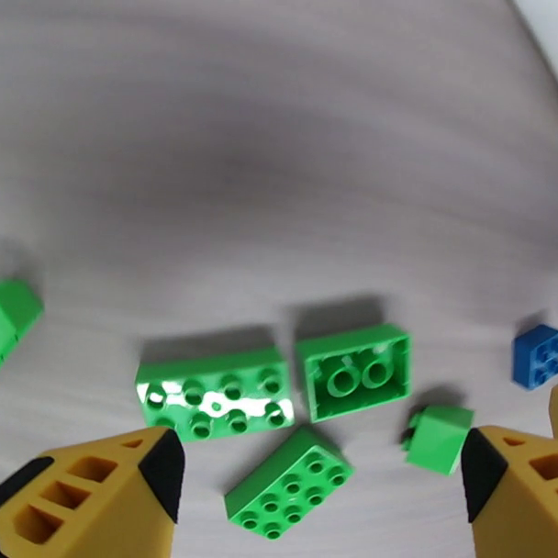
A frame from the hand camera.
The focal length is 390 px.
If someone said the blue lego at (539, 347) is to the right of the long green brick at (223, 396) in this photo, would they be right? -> yes
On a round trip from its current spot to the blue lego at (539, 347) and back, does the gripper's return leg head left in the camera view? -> yes
